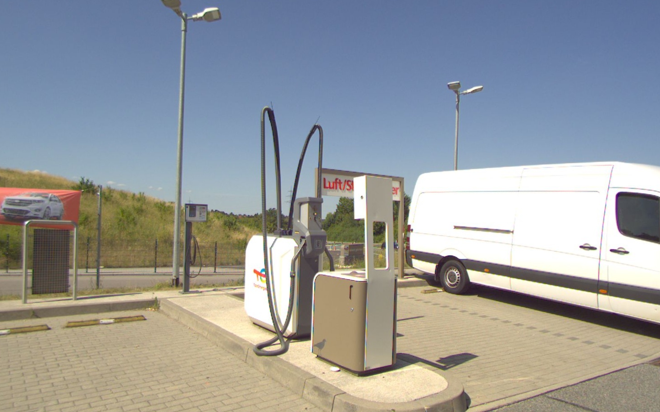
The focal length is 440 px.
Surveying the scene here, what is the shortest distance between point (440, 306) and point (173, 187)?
523cm

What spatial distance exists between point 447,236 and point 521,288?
1.93 metres

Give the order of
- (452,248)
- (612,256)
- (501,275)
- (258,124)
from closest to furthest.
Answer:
(258,124)
(612,256)
(501,275)
(452,248)

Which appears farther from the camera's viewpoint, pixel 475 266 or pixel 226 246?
pixel 226 246

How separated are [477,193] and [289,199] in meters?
5.32

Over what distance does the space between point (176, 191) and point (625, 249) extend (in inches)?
288

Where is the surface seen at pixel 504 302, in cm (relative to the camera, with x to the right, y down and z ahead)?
(328, 176, 868)

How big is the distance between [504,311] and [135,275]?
12582 mm

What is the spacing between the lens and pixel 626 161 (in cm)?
724

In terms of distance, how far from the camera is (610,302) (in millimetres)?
7105

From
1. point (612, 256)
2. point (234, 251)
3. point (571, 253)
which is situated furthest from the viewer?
point (234, 251)

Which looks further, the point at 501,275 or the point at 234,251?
the point at 234,251

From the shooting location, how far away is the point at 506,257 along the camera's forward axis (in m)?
8.56

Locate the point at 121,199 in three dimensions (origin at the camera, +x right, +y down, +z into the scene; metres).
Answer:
(-18.95, -0.57, 38.94)

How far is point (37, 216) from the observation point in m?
7.36

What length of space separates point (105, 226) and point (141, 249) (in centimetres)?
318

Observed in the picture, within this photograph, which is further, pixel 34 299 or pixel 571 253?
pixel 571 253

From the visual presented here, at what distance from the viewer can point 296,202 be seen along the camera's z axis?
15.8 ft

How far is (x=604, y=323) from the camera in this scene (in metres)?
7.32

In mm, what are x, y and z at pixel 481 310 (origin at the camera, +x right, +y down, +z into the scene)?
(2588, 1733, 7816)

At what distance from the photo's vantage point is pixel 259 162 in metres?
4.88

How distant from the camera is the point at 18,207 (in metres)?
7.15

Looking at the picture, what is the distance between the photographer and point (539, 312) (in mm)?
7996
